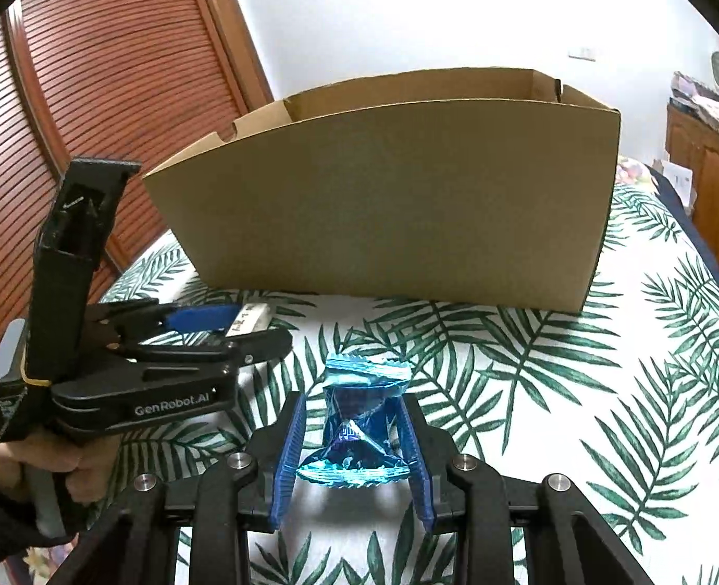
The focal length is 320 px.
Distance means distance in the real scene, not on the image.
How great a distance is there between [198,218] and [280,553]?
0.720ft

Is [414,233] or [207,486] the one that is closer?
[207,486]

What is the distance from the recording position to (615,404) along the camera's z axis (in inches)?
4.65

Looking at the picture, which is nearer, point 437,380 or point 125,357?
point 125,357

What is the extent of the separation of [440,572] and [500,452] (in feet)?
0.198

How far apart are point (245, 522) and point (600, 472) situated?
0.146 meters

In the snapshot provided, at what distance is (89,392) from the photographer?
8.2 cm

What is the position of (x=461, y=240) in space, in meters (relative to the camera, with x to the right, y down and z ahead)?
(0.053, -0.028, 0.160)

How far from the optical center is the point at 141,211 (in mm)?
721

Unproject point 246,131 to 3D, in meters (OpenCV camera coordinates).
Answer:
(-0.119, -0.176, 0.301)

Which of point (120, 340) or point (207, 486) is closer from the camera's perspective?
point (207, 486)

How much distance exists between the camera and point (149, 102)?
66.7 centimetres

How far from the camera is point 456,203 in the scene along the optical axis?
0.146 metres

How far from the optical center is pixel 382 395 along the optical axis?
0.127 m

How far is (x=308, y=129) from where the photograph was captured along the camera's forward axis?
0.139 meters

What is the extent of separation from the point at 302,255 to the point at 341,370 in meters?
0.099

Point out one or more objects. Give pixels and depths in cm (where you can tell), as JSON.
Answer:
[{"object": "white bar", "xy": [251, 318], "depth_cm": 20.9}, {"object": "crumpled blue snack packet", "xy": [358, 425], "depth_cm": 11.5}, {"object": "brown slatted door", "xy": [98, 76]}, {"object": "box", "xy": [384, 206], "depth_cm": 16.1}]

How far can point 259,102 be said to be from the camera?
5.792 feet
